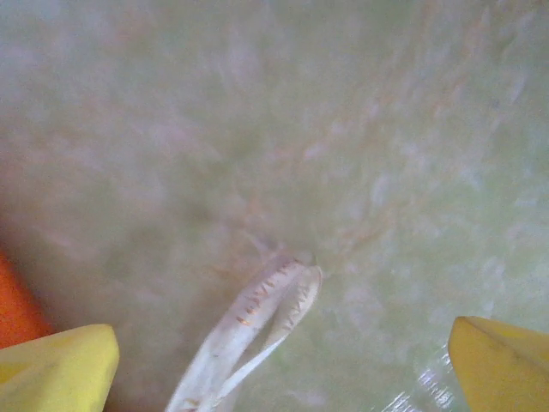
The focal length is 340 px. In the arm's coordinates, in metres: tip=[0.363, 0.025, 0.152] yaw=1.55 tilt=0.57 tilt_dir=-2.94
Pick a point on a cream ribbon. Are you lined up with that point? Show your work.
Cream ribbon: at (283, 292)
Going straight down, the gripper lands at: (310, 282)
Offset right in the picture: about -0.018 m
Offset up in the picture: about -0.005 m
Picture right, in the arm's axes = (cos(yaw), sin(yaw)) = (cos(1.55), sin(1.55)) = (0.021, 1.000)
Picture up, in the arm's axes = (-sin(yaw), cos(yaw)) = (-1.000, 0.021)
Move = offset right * picture right + offset up * picture up = -0.018 * (0.021, 1.000) + (-0.005) * (-1.000, 0.021) = (0.005, -0.018) m
Goal = tip + move = (0.363, 0.025) + (0.005, -0.018) = (0.368, 0.007) m
Length of the move = sqrt(0.005^2 + (-0.018)^2) = 0.019 m
Lined up (within 0.02 m)? 0.019 < 0.02, so yes
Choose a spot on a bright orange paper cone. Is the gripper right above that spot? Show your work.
Bright orange paper cone: at (23, 324)
Going straight down, the gripper lands at: (310, 282)
Offset right in the picture: about -0.198 m
Offset up in the picture: about -0.024 m
Picture right, in the arm's axes = (cos(yaw), sin(yaw)) = (cos(1.55), sin(1.55)) = (0.021, 1.000)
Picture up, in the arm's axes = (-sin(yaw), cos(yaw)) = (-1.000, 0.021)
Move = offset right * picture right + offset up * picture up = -0.198 * (0.021, 1.000) + (-0.024) * (-1.000, 0.021) = (0.020, -0.199) m
Goal = tip + move = (0.363, 0.025) + (0.020, -0.199) = (0.383, -0.174) m
Length of the move = sqrt(0.020^2 + (-0.199)^2) = 0.200 m
Lined up (within 0.02 m)? 0.200 >= 0.02, so no
